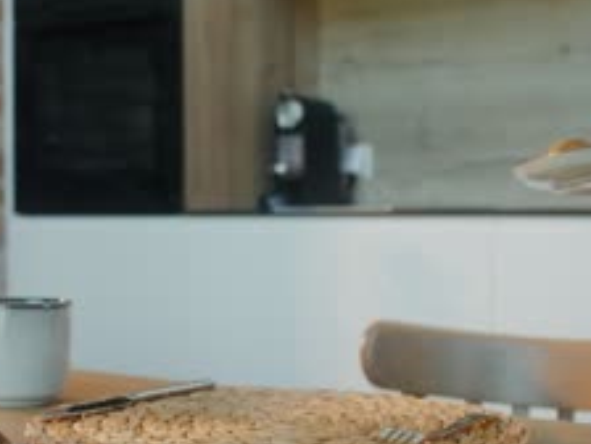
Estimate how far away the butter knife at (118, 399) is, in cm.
90.6
